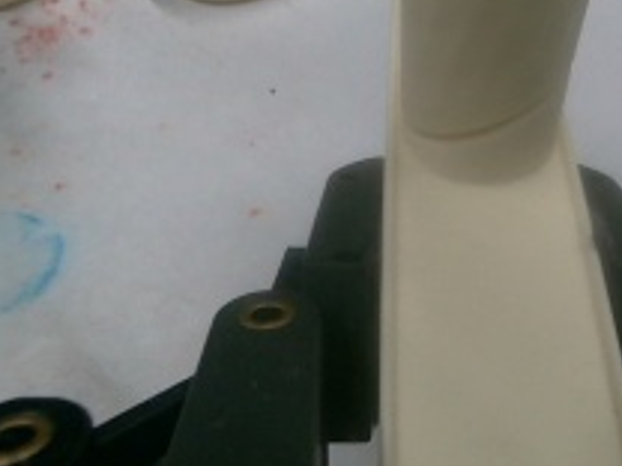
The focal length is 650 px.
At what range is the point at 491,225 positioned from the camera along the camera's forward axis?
0.279 ft

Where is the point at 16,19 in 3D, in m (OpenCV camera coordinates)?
(-0.134, -0.099, 0.317)

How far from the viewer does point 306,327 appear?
7.2 centimetres

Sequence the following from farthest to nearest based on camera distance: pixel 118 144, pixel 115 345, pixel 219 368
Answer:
pixel 118 144 → pixel 115 345 → pixel 219 368

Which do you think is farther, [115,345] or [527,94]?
[115,345]

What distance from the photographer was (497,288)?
3.12 inches

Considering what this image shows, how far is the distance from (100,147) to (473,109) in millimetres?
194

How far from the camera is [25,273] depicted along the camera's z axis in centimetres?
21.9

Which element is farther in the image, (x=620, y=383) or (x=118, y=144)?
(x=118, y=144)

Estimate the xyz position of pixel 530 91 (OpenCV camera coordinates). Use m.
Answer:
(0.030, -0.019, 0.083)

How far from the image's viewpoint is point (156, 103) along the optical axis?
0.265 metres

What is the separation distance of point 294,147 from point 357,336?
165mm

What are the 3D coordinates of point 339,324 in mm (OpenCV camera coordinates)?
(4, 11, 80)

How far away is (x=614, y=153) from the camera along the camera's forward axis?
0.707 feet

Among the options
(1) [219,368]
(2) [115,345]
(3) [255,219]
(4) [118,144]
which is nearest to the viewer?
(1) [219,368]

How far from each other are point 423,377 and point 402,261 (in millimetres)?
16

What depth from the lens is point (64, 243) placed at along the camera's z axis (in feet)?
0.736

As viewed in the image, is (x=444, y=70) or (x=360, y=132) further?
(x=360, y=132)

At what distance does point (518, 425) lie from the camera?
0.069m

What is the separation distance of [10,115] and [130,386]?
139mm

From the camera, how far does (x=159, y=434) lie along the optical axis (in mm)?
73

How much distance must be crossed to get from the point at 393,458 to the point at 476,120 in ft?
0.150

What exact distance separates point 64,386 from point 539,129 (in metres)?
0.153
